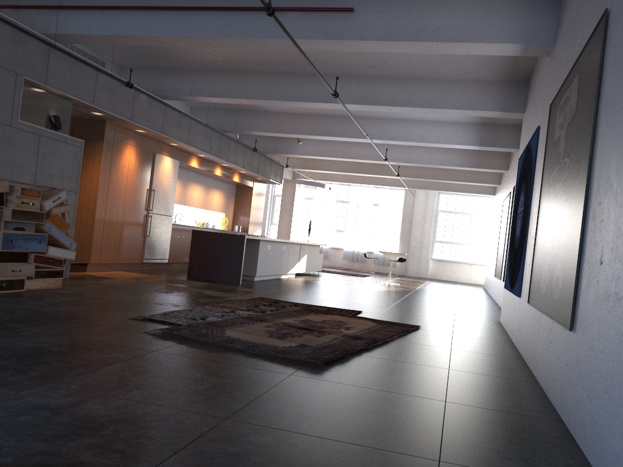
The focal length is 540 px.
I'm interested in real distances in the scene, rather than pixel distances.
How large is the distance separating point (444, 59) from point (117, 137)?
5.96m

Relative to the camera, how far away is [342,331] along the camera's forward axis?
19.5 ft

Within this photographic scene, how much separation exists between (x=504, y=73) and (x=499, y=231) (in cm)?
711

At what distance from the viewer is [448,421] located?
3.21 meters

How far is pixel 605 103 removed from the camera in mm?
3337

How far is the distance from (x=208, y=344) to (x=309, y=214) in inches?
792

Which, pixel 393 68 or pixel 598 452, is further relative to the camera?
pixel 393 68

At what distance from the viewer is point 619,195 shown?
2797 mm

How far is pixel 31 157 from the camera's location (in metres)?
7.38

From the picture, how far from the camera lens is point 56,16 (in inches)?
296

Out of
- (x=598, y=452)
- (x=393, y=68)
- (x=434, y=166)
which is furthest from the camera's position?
(x=434, y=166)

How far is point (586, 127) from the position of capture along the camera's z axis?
373 centimetres

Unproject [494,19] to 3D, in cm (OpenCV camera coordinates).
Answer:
(184, -259, 617)

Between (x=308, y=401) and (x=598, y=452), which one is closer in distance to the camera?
(x=598, y=452)

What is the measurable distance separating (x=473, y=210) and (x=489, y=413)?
67.1ft

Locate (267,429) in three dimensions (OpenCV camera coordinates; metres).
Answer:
(-0.34, 0.93, 2.73)

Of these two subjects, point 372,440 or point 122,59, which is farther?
point 122,59

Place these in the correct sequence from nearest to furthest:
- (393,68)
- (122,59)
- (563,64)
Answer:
(563,64) → (393,68) → (122,59)

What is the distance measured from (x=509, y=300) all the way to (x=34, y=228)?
6514 millimetres

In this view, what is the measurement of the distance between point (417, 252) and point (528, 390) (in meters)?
19.1

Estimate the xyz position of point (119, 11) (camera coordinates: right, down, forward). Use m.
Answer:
(-2.92, -3.17, 7.30)

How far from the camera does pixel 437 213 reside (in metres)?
23.5

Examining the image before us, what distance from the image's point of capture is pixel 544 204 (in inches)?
210
